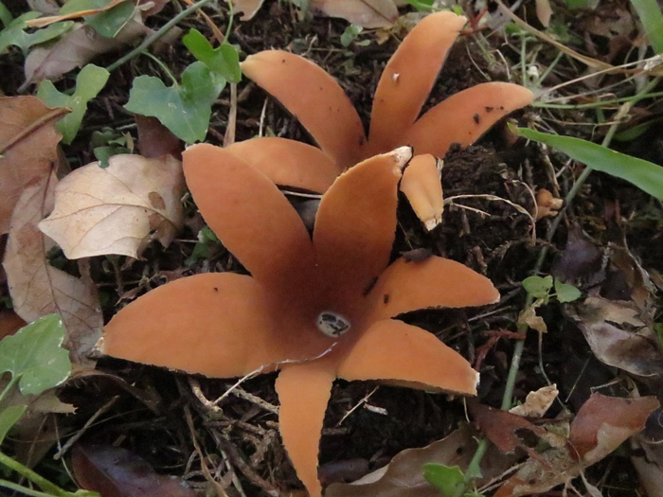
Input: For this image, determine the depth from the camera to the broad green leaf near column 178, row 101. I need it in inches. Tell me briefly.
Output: 9.6 in.
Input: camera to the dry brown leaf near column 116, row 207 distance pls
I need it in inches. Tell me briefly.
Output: Maybe 9.1 in.
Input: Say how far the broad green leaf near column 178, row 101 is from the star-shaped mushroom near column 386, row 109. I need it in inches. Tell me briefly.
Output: 2.3 in
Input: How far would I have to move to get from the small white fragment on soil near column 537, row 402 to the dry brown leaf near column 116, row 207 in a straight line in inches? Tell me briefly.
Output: About 4.6 in.
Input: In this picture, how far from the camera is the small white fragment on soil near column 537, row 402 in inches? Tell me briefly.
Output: Roughly 8.5 in from the viewpoint.
